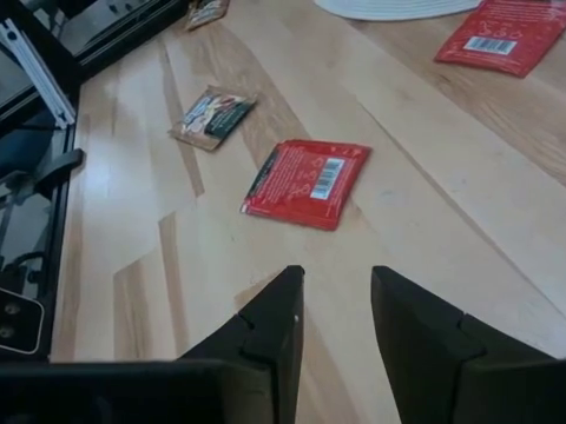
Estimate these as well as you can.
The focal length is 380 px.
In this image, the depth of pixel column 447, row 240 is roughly 18.7cm.
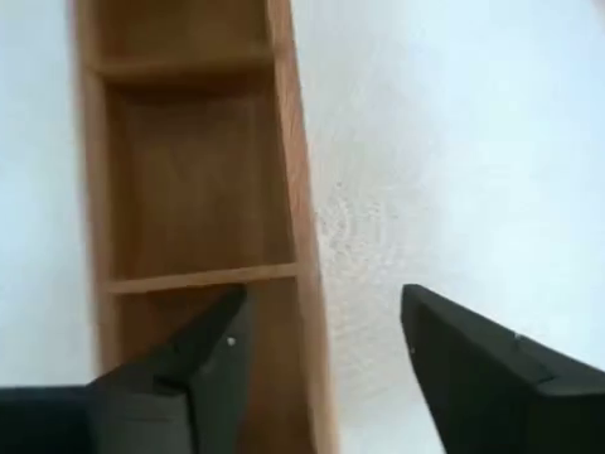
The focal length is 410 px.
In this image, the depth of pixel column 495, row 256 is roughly 20.1cm.
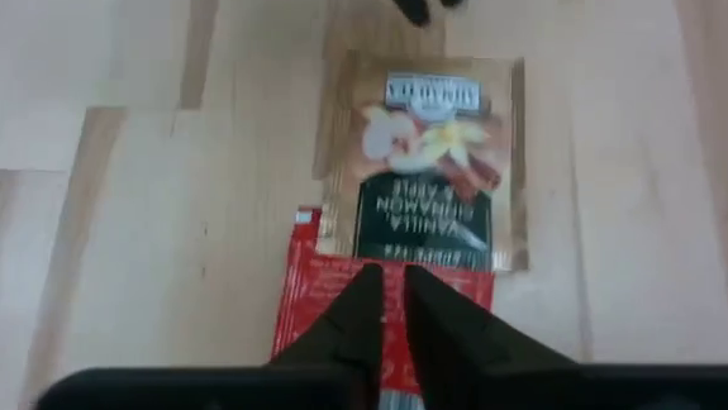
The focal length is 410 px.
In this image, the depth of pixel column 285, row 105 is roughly 14.9cm.
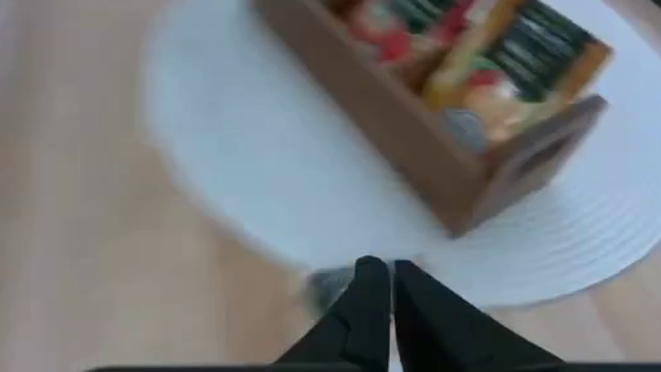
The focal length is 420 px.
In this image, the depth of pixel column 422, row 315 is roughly 7.4cm.
